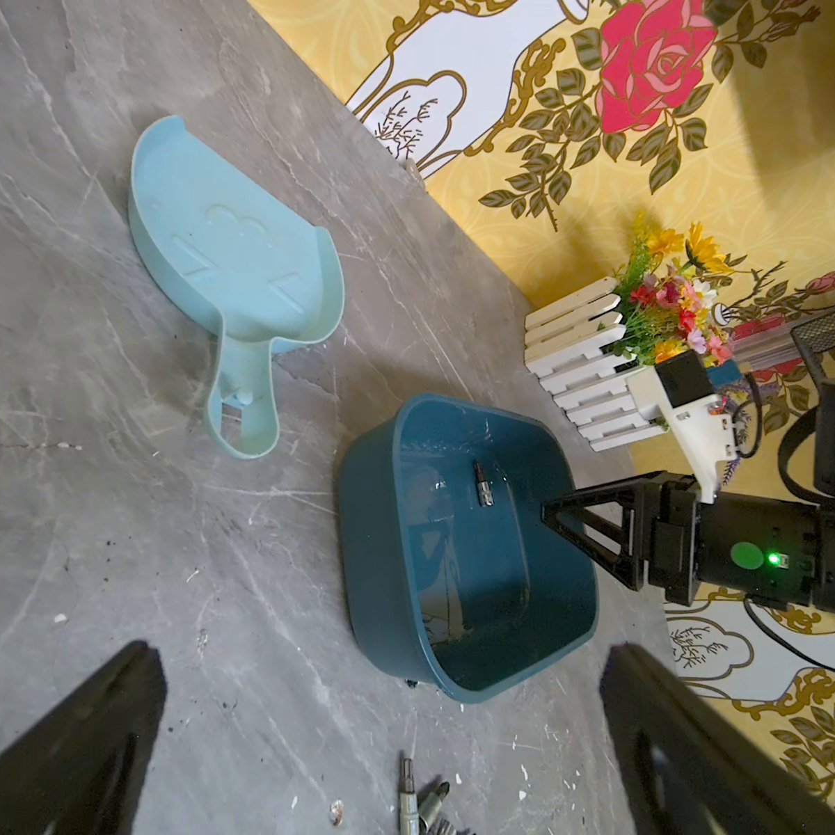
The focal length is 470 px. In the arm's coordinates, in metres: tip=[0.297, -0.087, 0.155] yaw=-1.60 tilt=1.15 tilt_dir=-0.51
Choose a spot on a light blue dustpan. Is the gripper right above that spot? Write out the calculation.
Light blue dustpan: at (238, 253)
Where the gripper would land: (110, 664)
Error right in the picture ~ 0.023 m
Error up in the picture ~ 0.221 m
Picture right, in the arm's axes = (cos(yaw), sin(yaw)) = (cos(-1.60), sin(-1.60)) = (-0.029, -1.000)
Picture up, in the arm's axes = (-sin(yaw), cos(yaw)) = (1.000, -0.029)
Move = error right * picture right + error up * picture up = 0.023 * (-0.029, -1.000) + 0.221 * (1.000, -0.029) = (0.220, -0.029) m
Goal = tip + move = (0.297, -0.087) + (0.220, -0.029) = (0.517, -0.116) m
Distance to move = sqrt(0.220**2 + (-0.029)**2) = 0.222 m
Lined up (within 0.02 m)? 0.222 >= 0.02, so no
